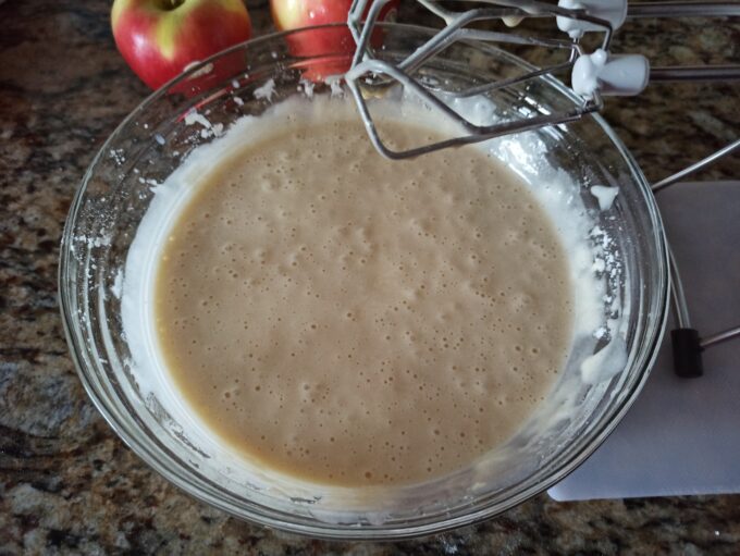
**How wide is the bowl rim at (x=332, y=528), so I know how far to open the claw? Round it.**
around 0.24 meters

**need width of the glass mixing bowl at (x=356, y=507)
Round it.**
around 0.27 meters

**Estimate the true distance between the bowl rim at (x=332, y=528) and the glass mixing bowl at (x=356, y=507). Round it.**
around 0.03 meters

